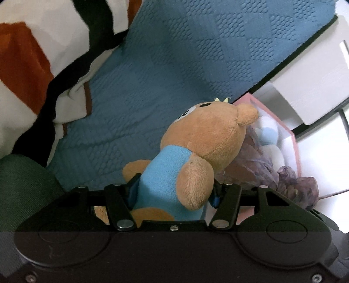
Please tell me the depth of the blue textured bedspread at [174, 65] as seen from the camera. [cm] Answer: Approximately 43.3 cm
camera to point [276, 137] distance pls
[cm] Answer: Approximately 47.7 cm
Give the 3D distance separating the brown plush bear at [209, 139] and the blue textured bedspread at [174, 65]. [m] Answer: Approximately 0.370 m
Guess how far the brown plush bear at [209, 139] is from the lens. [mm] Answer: Approximately 134 mm
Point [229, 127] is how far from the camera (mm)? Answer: Approximately 133 mm
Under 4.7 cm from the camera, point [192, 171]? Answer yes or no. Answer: No
